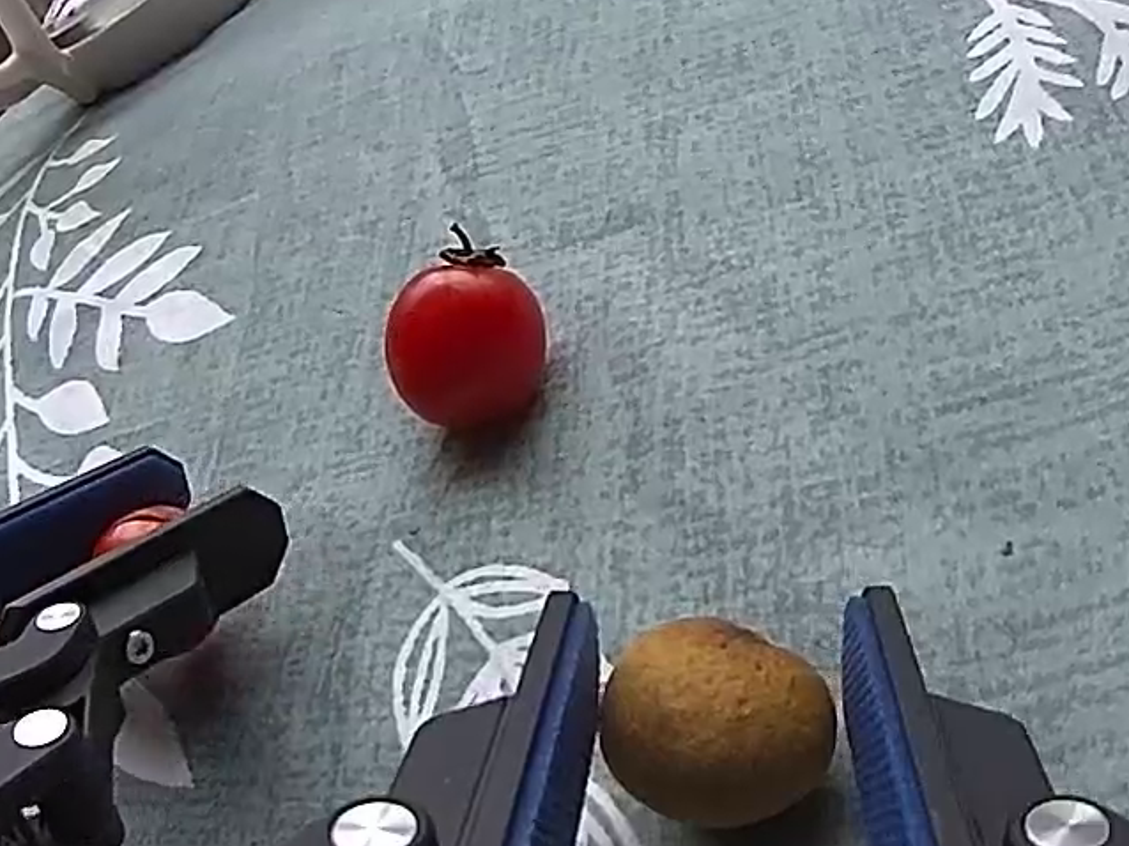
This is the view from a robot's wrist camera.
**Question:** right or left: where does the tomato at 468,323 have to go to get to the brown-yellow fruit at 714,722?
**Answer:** right

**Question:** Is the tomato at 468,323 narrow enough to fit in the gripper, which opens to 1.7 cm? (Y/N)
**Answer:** N.

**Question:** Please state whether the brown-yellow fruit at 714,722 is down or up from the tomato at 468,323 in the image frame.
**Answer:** down

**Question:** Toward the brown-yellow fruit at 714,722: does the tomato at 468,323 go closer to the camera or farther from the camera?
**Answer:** closer

